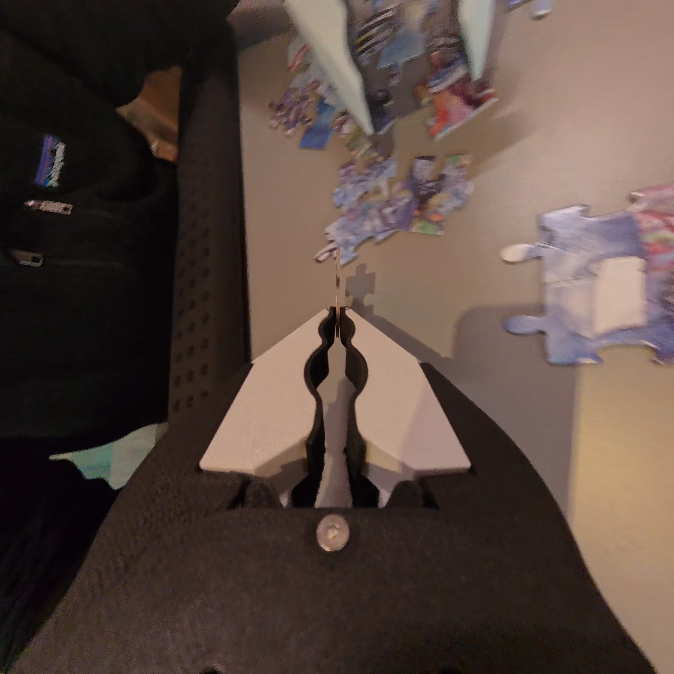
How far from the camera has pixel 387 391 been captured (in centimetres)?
8.4

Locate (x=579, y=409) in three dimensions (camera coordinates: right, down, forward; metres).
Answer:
(0.096, 0.029, 0.112)

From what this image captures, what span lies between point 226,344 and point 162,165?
0.825 ft

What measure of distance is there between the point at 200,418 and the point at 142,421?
31.7 cm

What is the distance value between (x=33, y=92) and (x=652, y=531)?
45.3 cm

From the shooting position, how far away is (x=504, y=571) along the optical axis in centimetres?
4.5

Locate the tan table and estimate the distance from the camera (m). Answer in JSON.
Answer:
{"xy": [419, 291], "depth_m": 0.159}

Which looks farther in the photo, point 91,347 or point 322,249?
point 91,347

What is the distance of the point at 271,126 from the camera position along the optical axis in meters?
0.273

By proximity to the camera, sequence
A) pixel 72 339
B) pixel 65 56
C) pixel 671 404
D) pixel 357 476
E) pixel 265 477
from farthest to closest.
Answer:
1. pixel 65 56
2. pixel 72 339
3. pixel 357 476
4. pixel 671 404
5. pixel 265 477

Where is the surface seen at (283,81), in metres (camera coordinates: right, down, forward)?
(-0.051, -0.248, 0.274)

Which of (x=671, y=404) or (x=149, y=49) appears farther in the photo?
(x=149, y=49)

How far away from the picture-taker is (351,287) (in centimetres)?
18.6

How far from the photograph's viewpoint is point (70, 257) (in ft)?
0.737

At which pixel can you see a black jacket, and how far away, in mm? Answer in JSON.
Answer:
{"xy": [73, 218], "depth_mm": 229}

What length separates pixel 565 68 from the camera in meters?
0.136

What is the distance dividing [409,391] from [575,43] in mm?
189

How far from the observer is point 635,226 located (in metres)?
0.112

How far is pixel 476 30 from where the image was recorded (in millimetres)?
123
